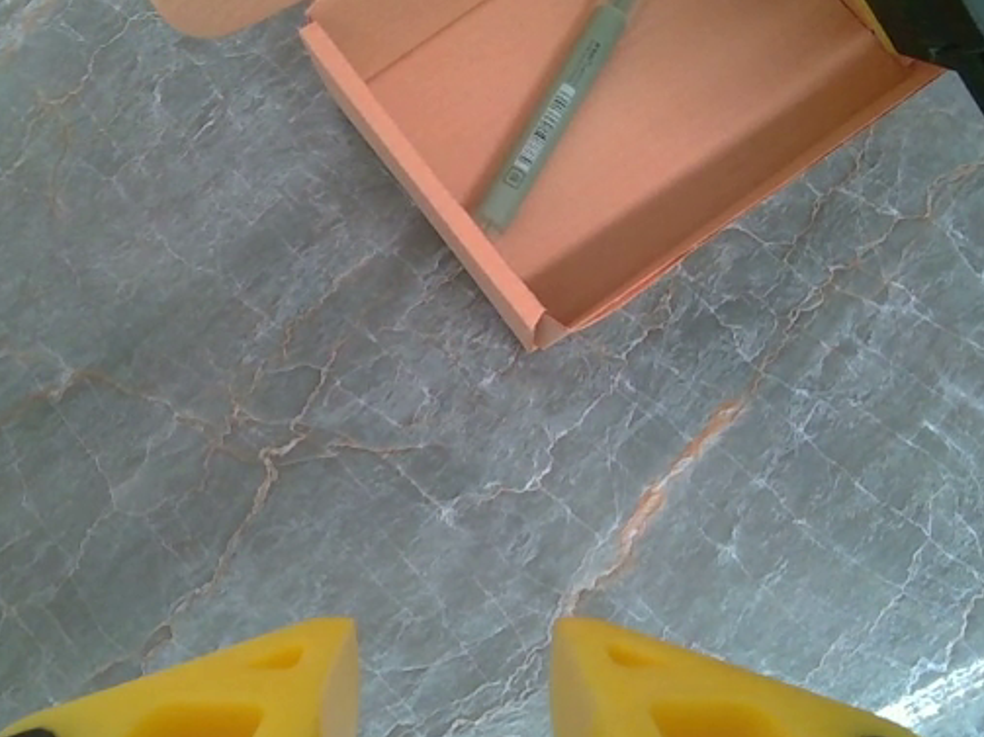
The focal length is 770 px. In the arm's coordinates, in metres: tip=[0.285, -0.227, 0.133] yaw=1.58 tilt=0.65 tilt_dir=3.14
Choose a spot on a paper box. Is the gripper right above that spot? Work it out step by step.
Paper box: at (687, 133)
Going straight down, the gripper lands at: (454, 579)
Gap right in the picture ≈ 0.072 m
Gap up in the picture ≈ 0.130 m
Picture right, in the arm's axes = (cos(yaw), sin(yaw)) = (cos(1.58), sin(1.58)) = (-0.009, 1.000)
Picture up, in the arm's axes = (-sin(yaw), cos(yaw)) = (-1.000, -0.009)
Move = gap right × picture right + gap up × picture up = 0.072 × (-0.009, 1.000) + 0.130 × (-1.000, -0.009) = (-0.131, 0.071) m
Target = tip + move = (0.285, -0.227) + (-0.131, 0.071) = (0.154, -0.156) m
Length of the move = √((-0.131)² + 0.071²) = 0.149 m
Lined up (within 0.02 m)? 0.149 ≥ 0.02, so no
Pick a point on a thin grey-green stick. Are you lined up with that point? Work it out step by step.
Thin grey-green stick: at (580, 65)
Going straight down, the gripper lands at: (454, 579)
Gap right in the picture ≈ 0.041 m
Gap up in the picture ≈ 0.154 m
Picture right, in the arm's axes = (cos(yaw), sin(yaw)) = (cos(1.58), sin(1.58)) = (-0.009, 1.000)
Picture up, in the arm's axes = (-sin(yaw), cos(yaw)) = (-1.000, -0.009)
Move = gap right × picture right + gap up × picture up = 0.041 × (-0.009, 1.000) + 0.154 × (-1.000, -0.009) = (-0.154, 0.040) m
Target = tip + move = (0.285, -0.227) + (-0.154, 0.040) = (0.131, -0.187) m
Length of the move = √((-0.154)² + 0.040²) = 0.159 m
Lined up (within 0.02 m)? 0.159 ≥ 0.02, so no
